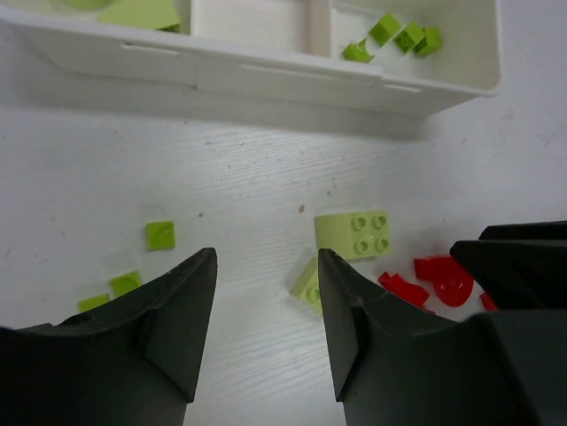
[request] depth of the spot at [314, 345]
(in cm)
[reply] Around 24.4 cm.
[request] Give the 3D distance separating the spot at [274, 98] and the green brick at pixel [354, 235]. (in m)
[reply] 0.113 m or so.
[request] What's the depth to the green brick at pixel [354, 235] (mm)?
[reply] Estimated at 238 mm.
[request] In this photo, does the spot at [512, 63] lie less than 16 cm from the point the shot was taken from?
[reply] no
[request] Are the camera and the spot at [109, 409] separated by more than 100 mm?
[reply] no
